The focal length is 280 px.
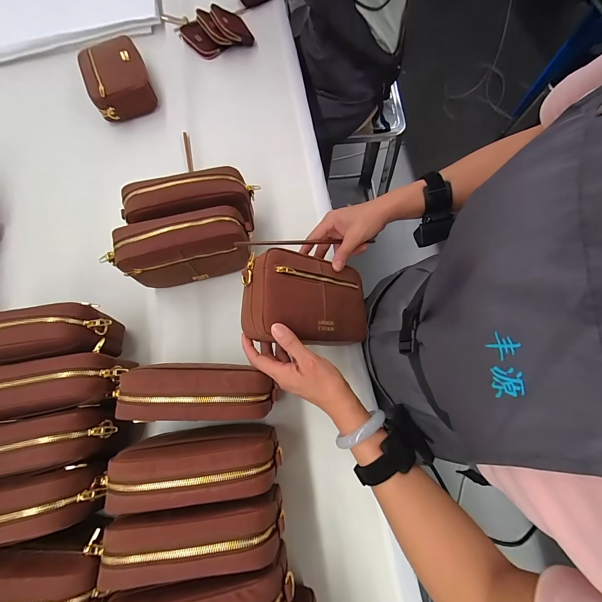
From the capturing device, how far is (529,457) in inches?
5.80

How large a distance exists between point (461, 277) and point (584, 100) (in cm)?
13.3

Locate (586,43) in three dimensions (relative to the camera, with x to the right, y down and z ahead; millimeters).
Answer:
(1215, -1095, 1192)

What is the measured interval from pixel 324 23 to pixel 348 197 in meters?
0.958

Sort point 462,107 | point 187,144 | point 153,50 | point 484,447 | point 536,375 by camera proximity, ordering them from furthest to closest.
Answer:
point 462,107
point 153,50
point 187,144
point 484,447
point 536,375

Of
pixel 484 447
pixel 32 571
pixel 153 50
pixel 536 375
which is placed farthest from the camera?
pixel 153 50

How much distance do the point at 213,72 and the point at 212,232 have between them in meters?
0.577

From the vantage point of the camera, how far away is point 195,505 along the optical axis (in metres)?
0.307

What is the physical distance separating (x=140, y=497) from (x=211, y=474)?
0.079 m

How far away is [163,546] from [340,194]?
158.6cm

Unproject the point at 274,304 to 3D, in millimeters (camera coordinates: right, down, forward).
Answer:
(-33, 4, 351)

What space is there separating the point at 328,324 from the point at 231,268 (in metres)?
0.214

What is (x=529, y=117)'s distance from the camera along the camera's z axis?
117.0 cm

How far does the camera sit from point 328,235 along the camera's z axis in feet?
1.463

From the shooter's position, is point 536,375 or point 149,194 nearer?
point 536,375

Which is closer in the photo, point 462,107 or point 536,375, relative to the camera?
point 536,375

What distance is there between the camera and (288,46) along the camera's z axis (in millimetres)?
725

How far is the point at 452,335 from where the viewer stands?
0.713 ft

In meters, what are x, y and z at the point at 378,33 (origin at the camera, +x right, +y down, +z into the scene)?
(0.183, -0.634, 0.664)

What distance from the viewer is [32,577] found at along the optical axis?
0.293m

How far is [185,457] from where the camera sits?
322 millimetres

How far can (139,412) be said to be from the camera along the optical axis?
1.093ft

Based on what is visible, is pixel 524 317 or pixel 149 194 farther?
pixel 149 194
